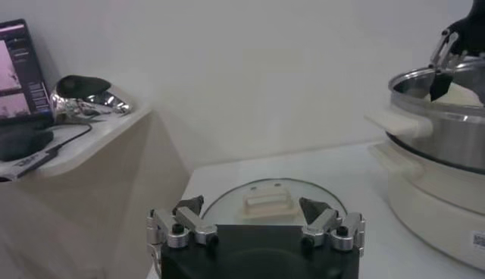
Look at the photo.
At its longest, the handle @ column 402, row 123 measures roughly 3.1 inches.
